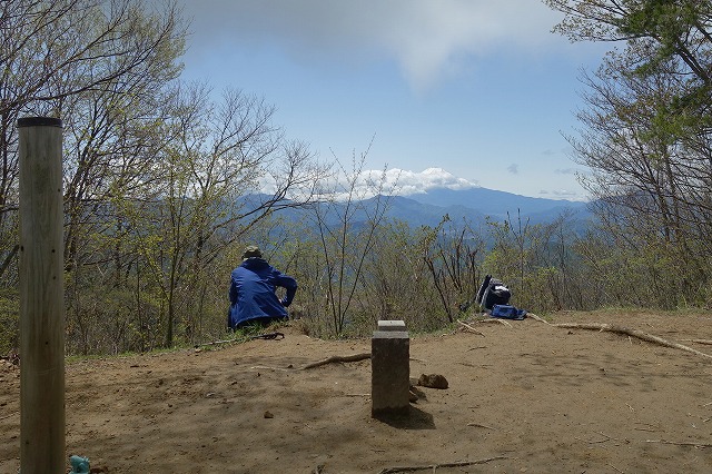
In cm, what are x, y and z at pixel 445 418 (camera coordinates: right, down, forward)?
(65, 133, 374)

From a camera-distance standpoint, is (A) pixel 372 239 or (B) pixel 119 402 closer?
(B) pixel 119 402

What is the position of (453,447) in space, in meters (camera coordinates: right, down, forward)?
(0.62, 1.35, 3.29)

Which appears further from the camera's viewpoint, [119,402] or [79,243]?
[79,243]

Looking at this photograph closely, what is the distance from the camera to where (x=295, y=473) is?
296 centimetres

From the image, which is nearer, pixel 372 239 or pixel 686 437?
pixel 686 437

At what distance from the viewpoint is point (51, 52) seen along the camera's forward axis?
8.74 meters

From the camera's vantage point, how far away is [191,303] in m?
11.7

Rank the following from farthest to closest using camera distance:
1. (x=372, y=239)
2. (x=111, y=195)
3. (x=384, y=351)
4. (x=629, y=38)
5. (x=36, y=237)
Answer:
(x=372, y=239) > (x=111, y=195) > (x=629, y=38) > (x=384, y=351) > (x=36, y=237)

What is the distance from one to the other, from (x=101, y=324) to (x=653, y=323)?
1242 centimetres

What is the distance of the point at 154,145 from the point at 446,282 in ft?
24.3

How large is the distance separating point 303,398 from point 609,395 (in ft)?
8.50

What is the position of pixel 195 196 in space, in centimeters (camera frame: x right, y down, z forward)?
(-318, -80, 1012)

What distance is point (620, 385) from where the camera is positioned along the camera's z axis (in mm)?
4605

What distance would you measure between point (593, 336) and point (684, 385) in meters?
1.81

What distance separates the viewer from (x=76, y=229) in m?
11.0

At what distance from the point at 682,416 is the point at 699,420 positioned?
0.35 ft

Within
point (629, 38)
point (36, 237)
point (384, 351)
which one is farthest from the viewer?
point (629, 38)

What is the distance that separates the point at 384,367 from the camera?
12.1 ft

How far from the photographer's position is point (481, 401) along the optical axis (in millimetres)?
4160

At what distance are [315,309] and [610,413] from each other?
9.93m

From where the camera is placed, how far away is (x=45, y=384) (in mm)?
2246

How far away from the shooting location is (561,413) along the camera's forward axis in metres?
3.93
